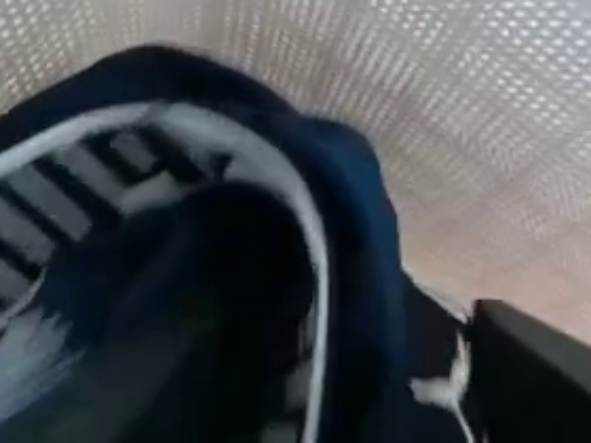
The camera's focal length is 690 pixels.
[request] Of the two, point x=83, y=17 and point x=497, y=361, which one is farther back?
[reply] Point x=83, y=17
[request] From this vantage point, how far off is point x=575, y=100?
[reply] 17.5 centimetres
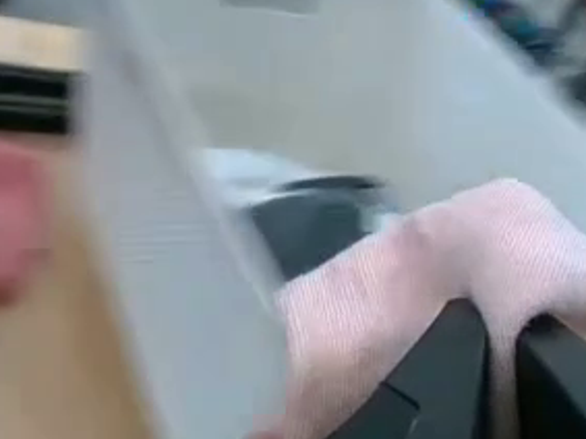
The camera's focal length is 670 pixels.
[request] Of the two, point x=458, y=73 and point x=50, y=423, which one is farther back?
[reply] Point x=458, y=73
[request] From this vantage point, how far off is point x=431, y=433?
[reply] 6.2 centimetres
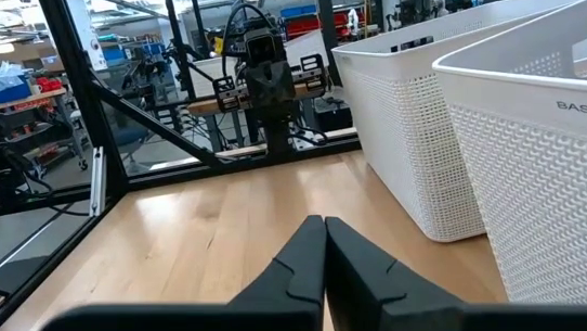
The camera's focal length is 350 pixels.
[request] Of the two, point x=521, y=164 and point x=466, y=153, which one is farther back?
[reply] Point x=466, y=153
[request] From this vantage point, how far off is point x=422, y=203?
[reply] 38.6 centimetres
